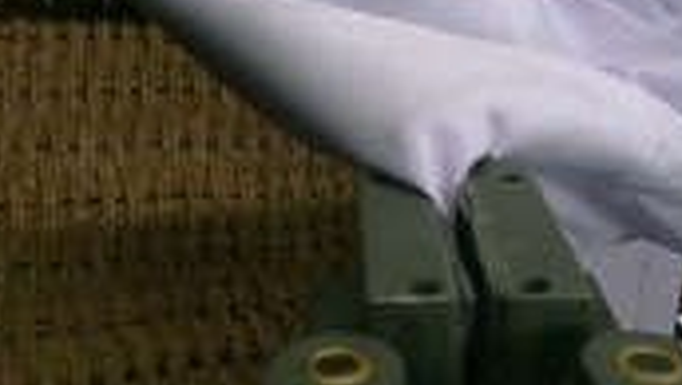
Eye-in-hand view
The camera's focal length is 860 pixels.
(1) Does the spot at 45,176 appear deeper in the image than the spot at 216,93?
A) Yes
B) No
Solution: B) No
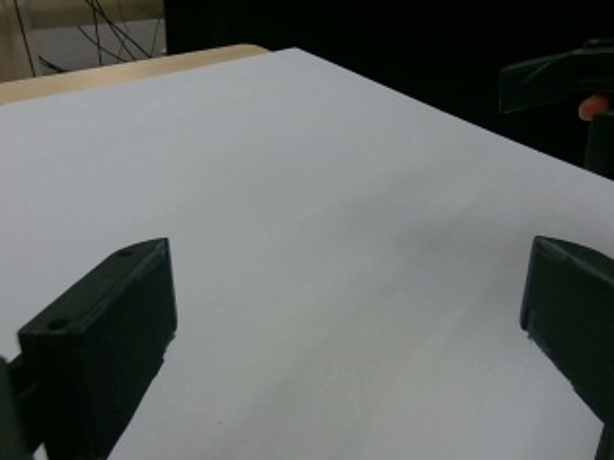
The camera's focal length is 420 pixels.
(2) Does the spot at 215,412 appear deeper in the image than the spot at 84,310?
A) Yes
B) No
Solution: A) Yes
